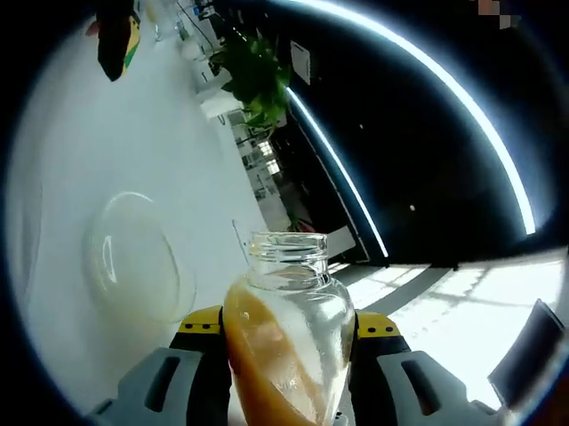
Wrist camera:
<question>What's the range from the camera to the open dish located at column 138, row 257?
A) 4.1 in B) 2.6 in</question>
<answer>A) 4.1 in</answer>
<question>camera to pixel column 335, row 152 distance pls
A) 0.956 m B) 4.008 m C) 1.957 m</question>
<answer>B) 4.008 m</answer>
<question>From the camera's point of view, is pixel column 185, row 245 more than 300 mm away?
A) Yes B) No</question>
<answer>B) No</answer>
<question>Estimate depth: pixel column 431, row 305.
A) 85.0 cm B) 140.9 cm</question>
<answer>B) 140.9 cm</answer>
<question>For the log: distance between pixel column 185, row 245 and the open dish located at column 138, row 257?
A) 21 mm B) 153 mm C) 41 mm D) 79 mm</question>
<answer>D) 79 mm</answer>
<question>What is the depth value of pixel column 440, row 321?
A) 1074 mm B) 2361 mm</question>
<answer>A) 1074 mm</answer>
